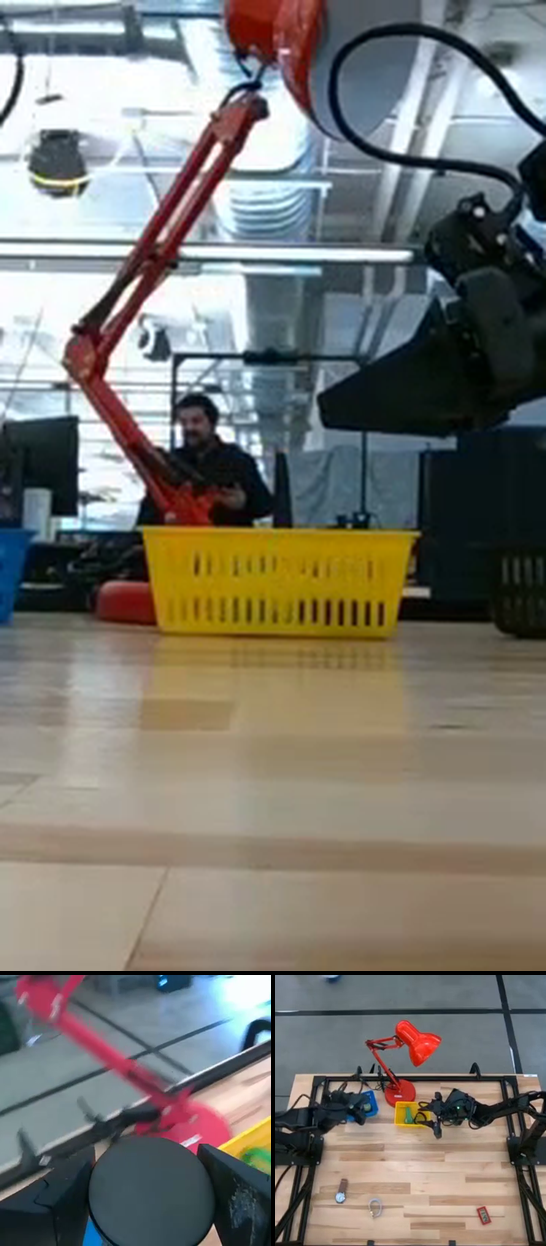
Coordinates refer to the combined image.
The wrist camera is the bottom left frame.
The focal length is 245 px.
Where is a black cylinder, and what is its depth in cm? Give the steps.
Position in the image: (151, 1190)
Opposite edges: (89, 1191), (212, 1191)
Size in the image = 212 - 89 = 123 px
True size ≈ 4.2 cm
Depth = focal length * true size / size in the image = 245 * 4.2 / 123 = 8.4 cm
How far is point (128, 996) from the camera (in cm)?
347.7
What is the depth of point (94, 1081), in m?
2.015
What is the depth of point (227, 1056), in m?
2.109
